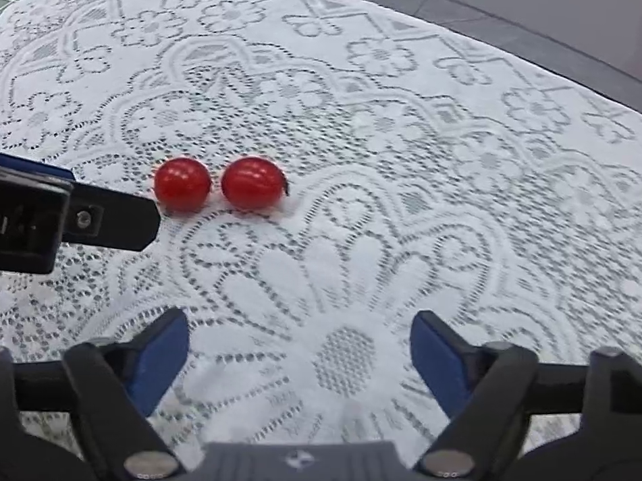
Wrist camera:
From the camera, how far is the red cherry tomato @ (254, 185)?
It's about 27.6 cm away.
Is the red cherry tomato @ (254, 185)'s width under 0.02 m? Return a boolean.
False
